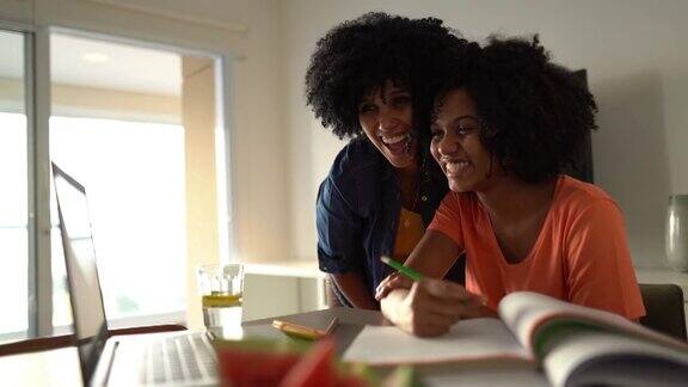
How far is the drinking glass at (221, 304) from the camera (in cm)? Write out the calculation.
Opposite edges: (221, 263), (221, 336)
Actual span ~ 12.6 cm
Span in the image = 336 - 263 = 73 px
Focal length ~ 550 px
Depth = focal length * actual span / span in the image = 550 * 12.6 / 73 = 94.9 cm
